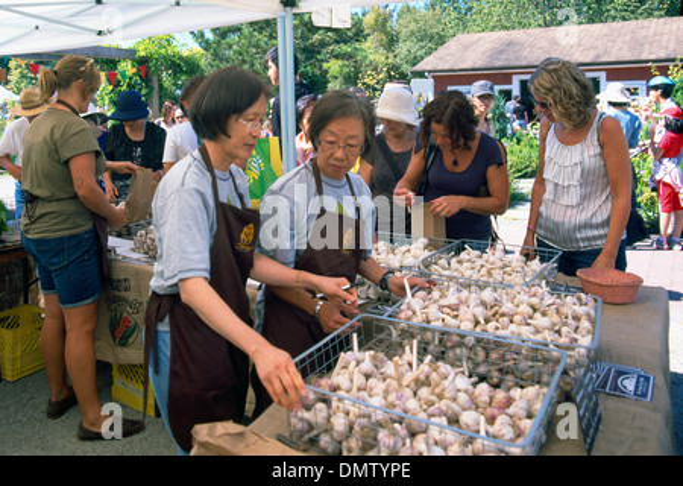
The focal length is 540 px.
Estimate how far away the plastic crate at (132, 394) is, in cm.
309.4
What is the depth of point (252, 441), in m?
1.13
